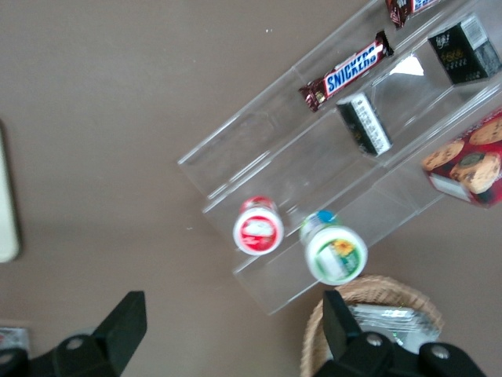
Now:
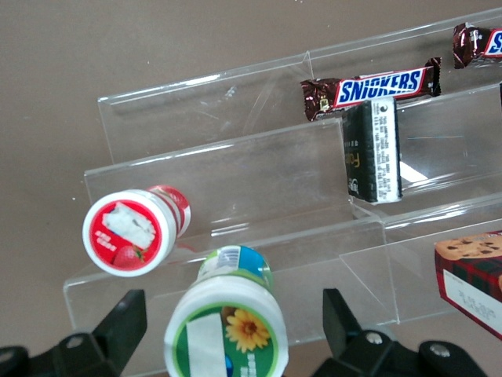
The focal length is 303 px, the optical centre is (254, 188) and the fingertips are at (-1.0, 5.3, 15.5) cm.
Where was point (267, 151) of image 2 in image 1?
[300, 149]
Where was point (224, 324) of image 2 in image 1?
[331, 249]
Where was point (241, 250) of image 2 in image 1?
[318, 214]
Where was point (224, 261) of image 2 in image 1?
[314, 223]
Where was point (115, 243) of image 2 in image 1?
[255, 239]
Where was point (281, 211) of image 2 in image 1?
[325, 180]
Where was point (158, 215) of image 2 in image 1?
[269, 216]
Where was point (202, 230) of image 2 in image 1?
[283, 212]
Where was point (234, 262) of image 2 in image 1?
[319, 222]
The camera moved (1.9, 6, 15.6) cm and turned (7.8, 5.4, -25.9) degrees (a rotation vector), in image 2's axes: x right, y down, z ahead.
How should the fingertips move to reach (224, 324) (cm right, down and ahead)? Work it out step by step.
Same point in image 1: (331, 249)
Lens distortion: small
With the camera's turn undone = (331, 249) rotated by (-7.8, -5.4, 25.9) degrees = (260, 313)
Shift in x = 260 - 224 = 36 px
Pixels from centre = 260 - 254 = 6 px
Depth = (focal length * move right - pixels from centre * move ahead) / shift = (303 * 1.9 - 6 * 15.6) / 36 = (575.7 - 93.6) / 36 = 482.1 / 36 = 13.4 cm
Right of the camera = (x - centre x) * depth / focal length = (224 - 254) * 13.4 / 303 = -1.3 cm
Down from the camera = (y - centre y) * depth / focal length = (324 - 188) * 13.4 / 303 = 6.0 cm
From the fingertips = (right, down, depth) - fingertips = (-1.3, 6.0, 13.4) - (-1.0, 5.3, 15.5) = (-0.3, 0.7, -2.1) cm
Would closing now pinch that exact spot? yes
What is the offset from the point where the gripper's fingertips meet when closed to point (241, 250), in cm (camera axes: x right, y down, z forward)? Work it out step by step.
Same point in image 1: (318, 214)
Lens distortion: small
With the camera's turn undone = (318, 214) rotated by (-7.8, -5.4, 25.9) degrees = (264, 274)
Shift in y = 274 - 250 = 24 px
Pixels from centre = 274 - 188 = 86 px
Depth = (focal length * move down - pixels from centre * move ahead) / shift = (303 * 6 - 86 * 15.6) / 24 = (1818 - 1341.6) / 24 = 476.4 / 24 = 19.8 cm
Right of the camera = (x - centre x) * depth / focal length = (241 - 254) * 19.8 / 303 = -0.8 cm
Down from the camera = (y - centre y) * depth / focal length = (250 - 188) * 19.8 / 303 = 4.1 cm
From the fingertips = (right, down, depth) - fingertips = (-0.8, 4.1, 19.8) - (-1.0, 5.3, 15.5) = (0.2, -1.2, 4.3) cm
Would closing now pinch that exact spot? no
